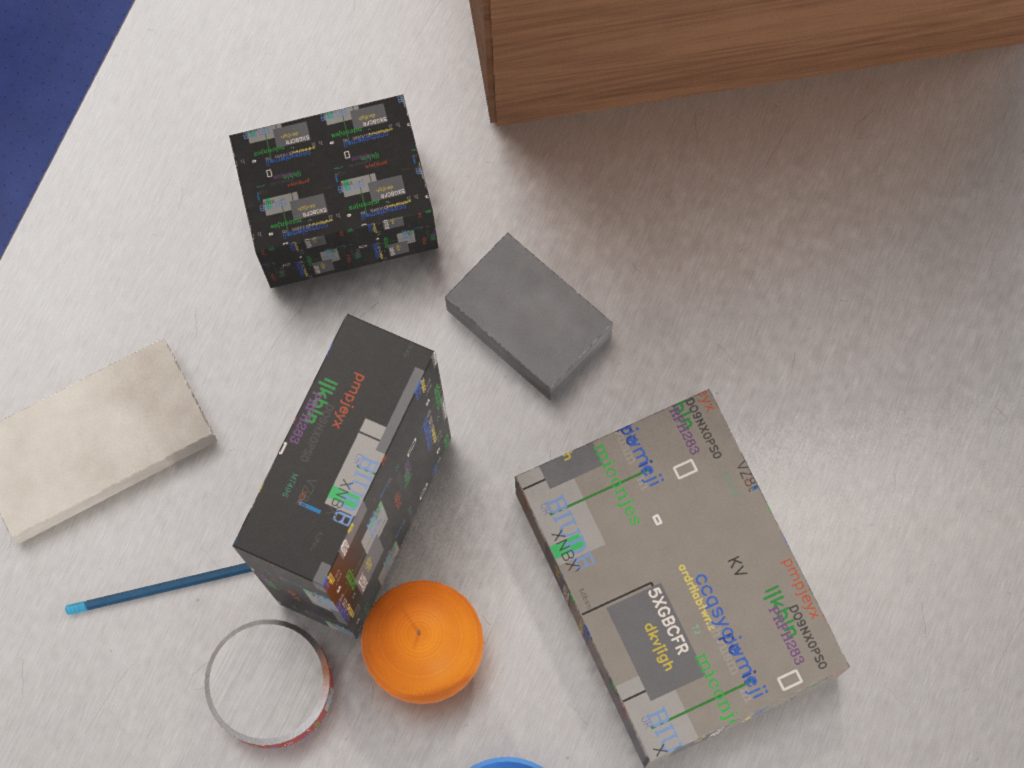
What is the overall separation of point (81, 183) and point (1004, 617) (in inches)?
29.10

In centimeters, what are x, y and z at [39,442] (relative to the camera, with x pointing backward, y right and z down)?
(-137.9, -33.4, 4.1)

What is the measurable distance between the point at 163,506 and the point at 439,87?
37.5 centimetres

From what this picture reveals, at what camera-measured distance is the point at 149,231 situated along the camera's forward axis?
1444mm

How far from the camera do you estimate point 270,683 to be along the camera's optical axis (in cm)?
131.8

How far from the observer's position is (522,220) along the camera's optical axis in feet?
4.731

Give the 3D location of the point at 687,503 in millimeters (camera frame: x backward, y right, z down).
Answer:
(-1324, 119, 81)

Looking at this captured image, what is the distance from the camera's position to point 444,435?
1.361 meters

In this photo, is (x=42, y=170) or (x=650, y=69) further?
(x=42, y=170)

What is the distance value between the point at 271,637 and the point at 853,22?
0.594m

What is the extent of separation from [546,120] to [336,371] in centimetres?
36.3

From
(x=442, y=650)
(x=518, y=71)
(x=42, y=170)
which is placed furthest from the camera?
(x=42, y=170)

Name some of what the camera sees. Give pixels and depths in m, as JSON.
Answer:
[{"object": "can", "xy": [269, 683], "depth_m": 1.318}]

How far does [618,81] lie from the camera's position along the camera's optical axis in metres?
1.419

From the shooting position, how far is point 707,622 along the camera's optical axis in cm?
130.2

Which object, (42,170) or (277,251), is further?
(42,170)

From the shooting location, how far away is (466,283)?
1.395 metres

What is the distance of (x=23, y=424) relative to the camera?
54.42 inches
